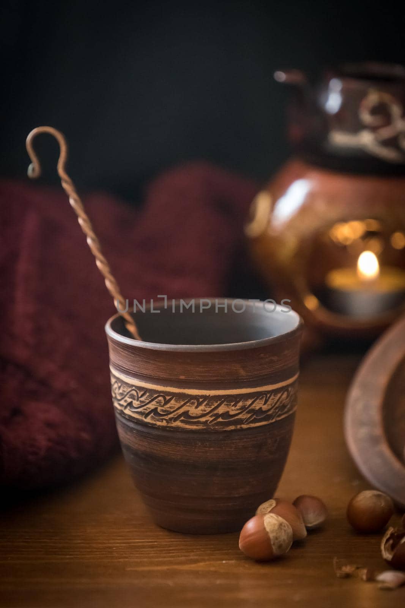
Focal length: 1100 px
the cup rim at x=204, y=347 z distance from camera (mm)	436
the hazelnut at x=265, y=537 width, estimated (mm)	18
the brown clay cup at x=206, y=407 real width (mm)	74
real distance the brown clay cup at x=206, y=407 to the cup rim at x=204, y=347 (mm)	25
